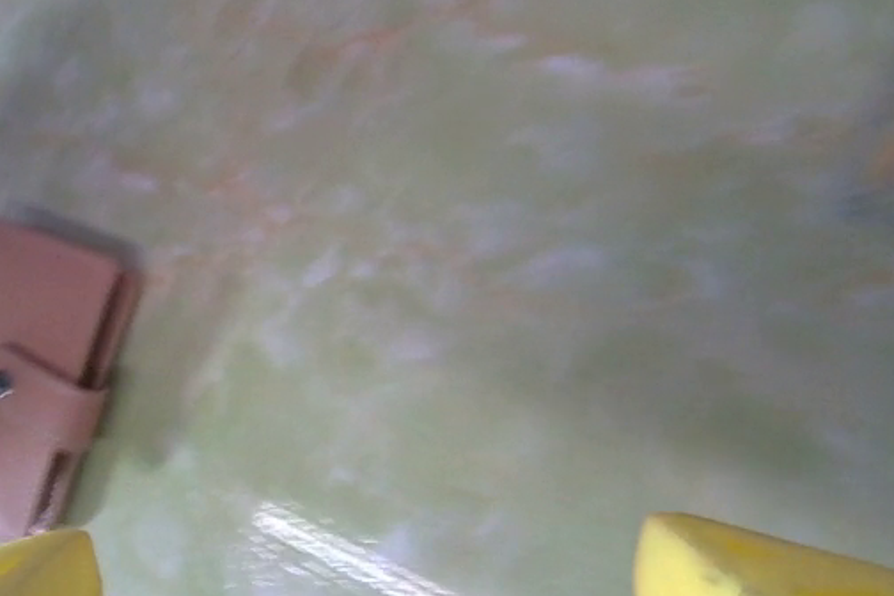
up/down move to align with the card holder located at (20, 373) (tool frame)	down: 5.6 cm
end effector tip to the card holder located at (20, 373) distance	18.8 cm
